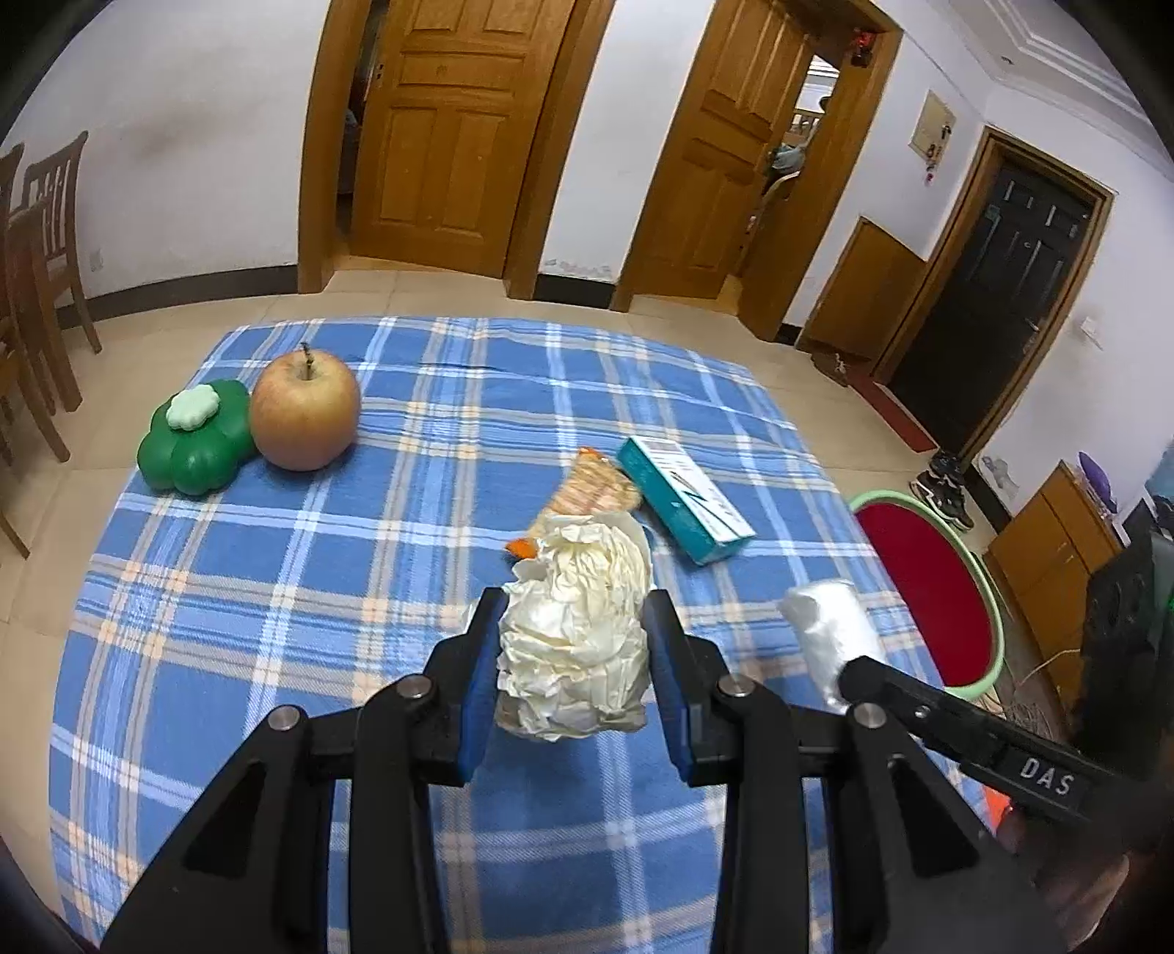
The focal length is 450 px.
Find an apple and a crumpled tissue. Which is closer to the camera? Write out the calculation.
Apple: pixel (305, 412), depth: about 19.9 cm
Crumpled tissue: pixel (577, 646), depth: about 9.5 cm
Depths: 9.5 < 19.9
Answer: crumpled tissue
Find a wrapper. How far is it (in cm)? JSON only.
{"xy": [599, 490], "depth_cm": 25.2}
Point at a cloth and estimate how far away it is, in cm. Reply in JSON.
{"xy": [294, 624], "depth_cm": 16.8}
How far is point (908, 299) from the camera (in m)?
2.084
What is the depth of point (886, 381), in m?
2.473
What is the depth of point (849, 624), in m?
0.157
